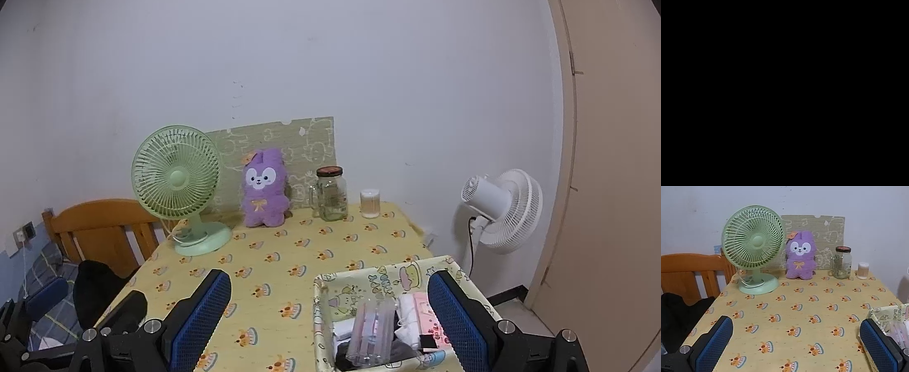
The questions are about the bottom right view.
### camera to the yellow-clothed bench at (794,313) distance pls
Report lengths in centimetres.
Maybe 46 centimetres.

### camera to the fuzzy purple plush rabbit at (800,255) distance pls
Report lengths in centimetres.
Maybe 66 centimetres.

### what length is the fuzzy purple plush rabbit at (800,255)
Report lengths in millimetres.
Roughly 220 millimetres at its longest.

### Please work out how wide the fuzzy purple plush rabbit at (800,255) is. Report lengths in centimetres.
I'd say 13 centimetres.

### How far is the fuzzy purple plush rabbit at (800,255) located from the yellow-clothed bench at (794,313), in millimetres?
Approximately 284 millimetres.

